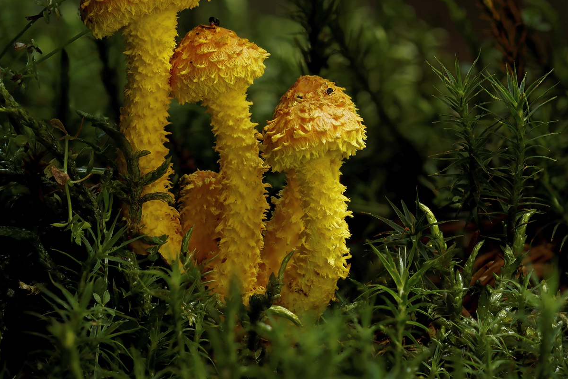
Please, the length of the scaly mushroom stem at pixel (151, 113)? Reply in plain English.
The longest visible dimension of the scaly mushroom stem at pixel (151, 113) is 5 centimeters.
Distance from the cluster of yellow mushrooms at pixel (221, 87) to the scaly mushroom stem at pixel (151, 113)? Reply in plain English.
Measured in 3D, the distance from the scaly mushroom stem at pixel (151, 113) to the cluster of yellow mushrooms at pixel (221, 87) is 2 centimeters.
